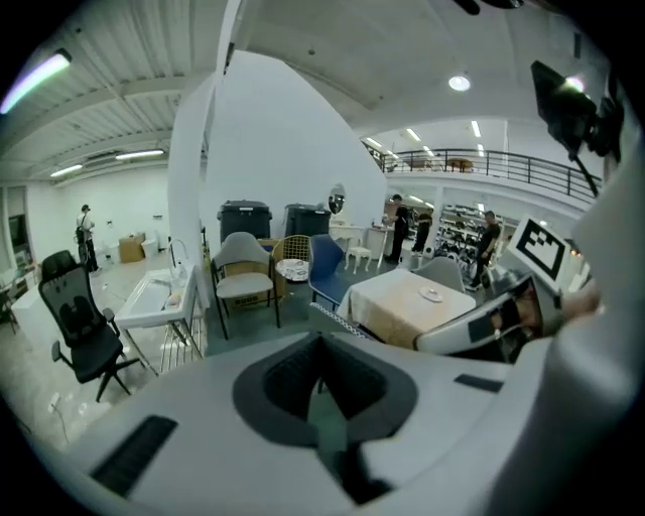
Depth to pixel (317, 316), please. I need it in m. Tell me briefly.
From the viewpoint of this photo, pixel (317, 316) is 0.39m away.
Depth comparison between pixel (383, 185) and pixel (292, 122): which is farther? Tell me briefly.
Depth comparison of pixel (383, 185) and pixel (292, 122): the farther is pixel (383, 185).
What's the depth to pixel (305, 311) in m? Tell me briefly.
The camera is separated from pixel (305, 311) by 1.55m.
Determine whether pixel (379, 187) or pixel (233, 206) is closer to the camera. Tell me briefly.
In the comparison between pixel (379, 187) and pixel (233, 206), the closer to the camera is pixel (233, 206).
